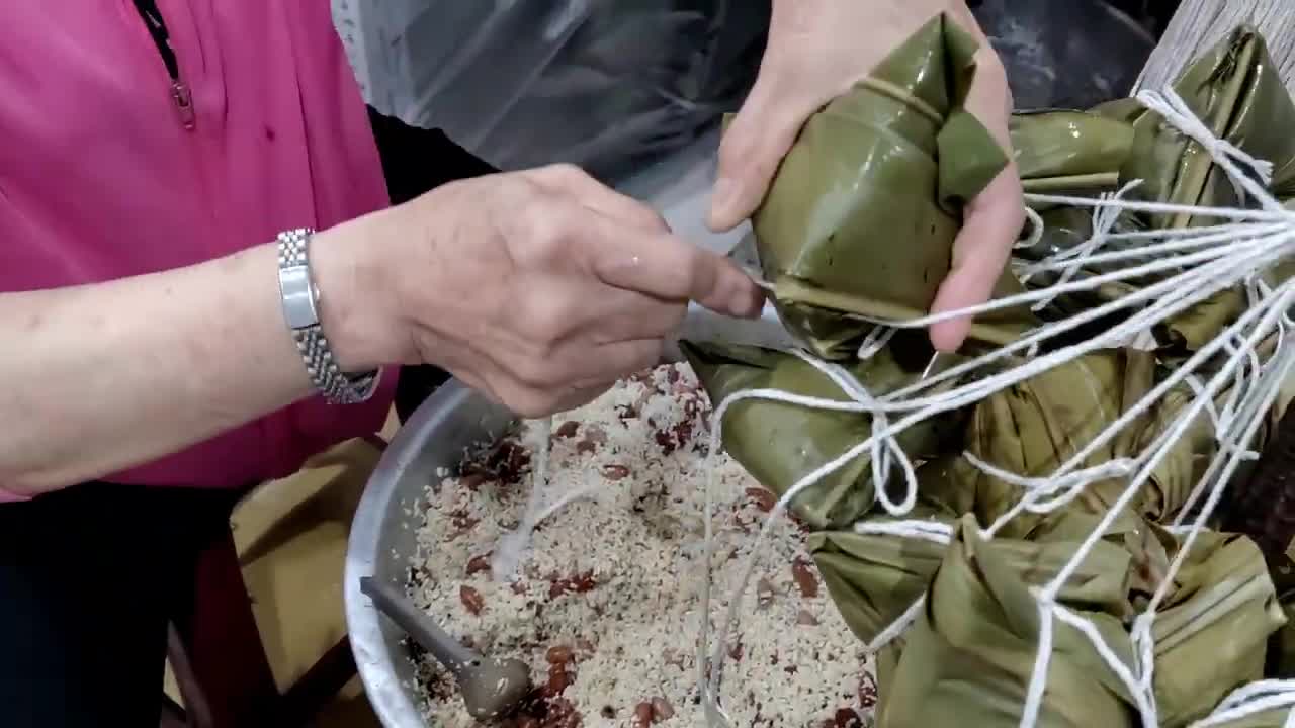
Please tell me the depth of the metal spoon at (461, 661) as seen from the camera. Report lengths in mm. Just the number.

618

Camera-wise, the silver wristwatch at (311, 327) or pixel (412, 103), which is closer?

silver wristwatch at (311, 327)

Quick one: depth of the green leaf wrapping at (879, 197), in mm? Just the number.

472

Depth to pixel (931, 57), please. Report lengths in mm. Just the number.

469

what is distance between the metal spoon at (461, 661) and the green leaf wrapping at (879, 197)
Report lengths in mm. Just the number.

248

